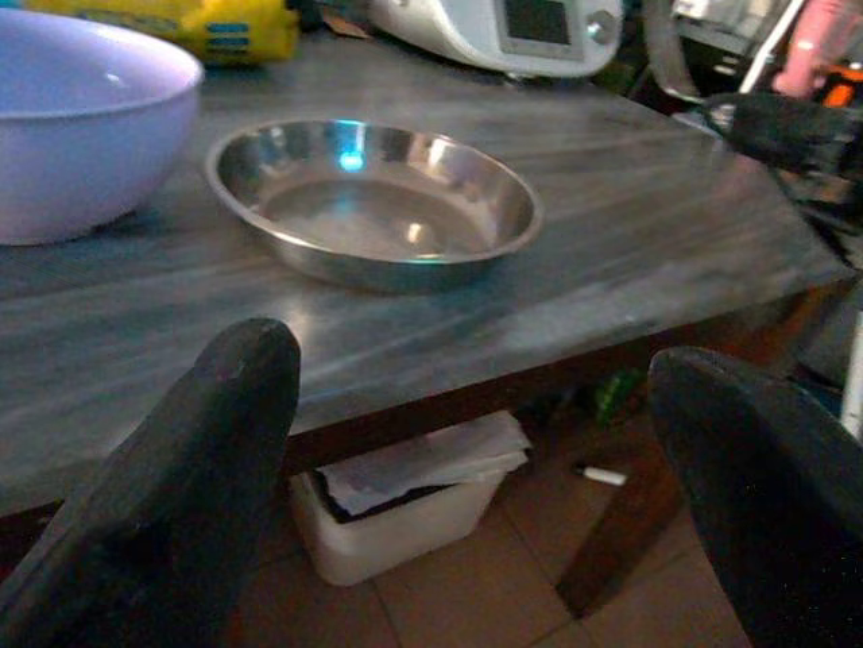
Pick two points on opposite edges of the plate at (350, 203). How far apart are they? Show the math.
Physical size ≈ 14.7 cm
Edge pixels: (204, 176), (534, 237)
Size in pixels = √((534 − 204)² + (237 − 176)²) = 336 px
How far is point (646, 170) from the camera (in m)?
0.456
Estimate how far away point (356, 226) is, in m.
0.273
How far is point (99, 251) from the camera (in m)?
0.220
